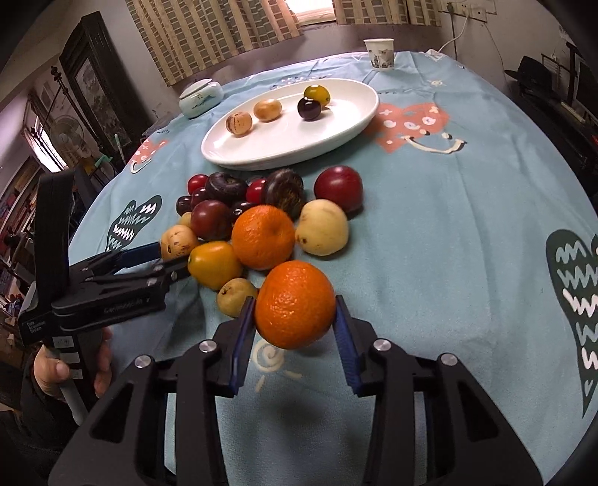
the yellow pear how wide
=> Around 3.6 cm.
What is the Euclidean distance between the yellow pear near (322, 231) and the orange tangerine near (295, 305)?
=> Around 6.4 cm.
